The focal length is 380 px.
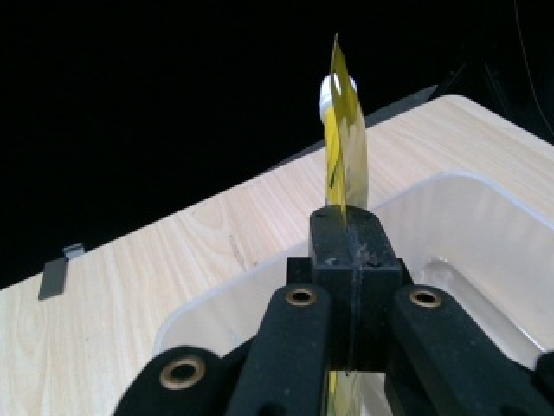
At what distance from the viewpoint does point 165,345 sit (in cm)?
21.7

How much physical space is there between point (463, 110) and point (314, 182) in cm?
21.8

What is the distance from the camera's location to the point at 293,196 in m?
0.40

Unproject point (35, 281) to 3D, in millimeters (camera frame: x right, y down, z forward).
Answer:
(-233, 71, 378)

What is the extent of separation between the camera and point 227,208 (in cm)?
40.4

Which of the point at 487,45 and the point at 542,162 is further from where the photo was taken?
the point at 487,45

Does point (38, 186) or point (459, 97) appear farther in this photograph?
point (38, 186)

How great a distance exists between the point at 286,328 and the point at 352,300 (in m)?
0.02

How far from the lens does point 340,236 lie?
3.50 inches

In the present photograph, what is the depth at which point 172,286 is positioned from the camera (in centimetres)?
34.8

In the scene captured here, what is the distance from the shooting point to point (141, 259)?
377 mm

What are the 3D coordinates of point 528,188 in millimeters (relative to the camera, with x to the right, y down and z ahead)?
(247, -20, 351)

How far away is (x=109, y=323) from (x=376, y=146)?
0.33 meters

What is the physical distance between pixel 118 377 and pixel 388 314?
28.8 cm

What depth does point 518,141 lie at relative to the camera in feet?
1.31

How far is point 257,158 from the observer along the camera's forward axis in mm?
967

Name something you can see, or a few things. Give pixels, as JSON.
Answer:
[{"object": "yellow pouch", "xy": [343, 137]}, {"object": "clear bin", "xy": [534, 278]}]

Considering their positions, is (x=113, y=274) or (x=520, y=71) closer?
(x=113, y=274)
